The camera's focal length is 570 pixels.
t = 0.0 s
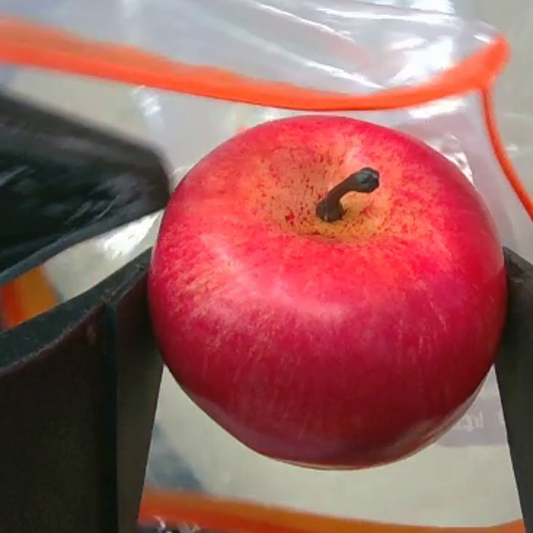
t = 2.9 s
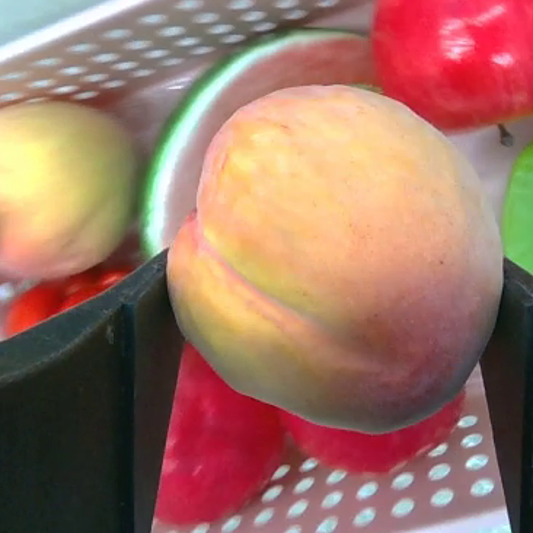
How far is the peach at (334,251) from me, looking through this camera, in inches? 3.9
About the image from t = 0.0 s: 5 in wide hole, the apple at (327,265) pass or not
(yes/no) yes
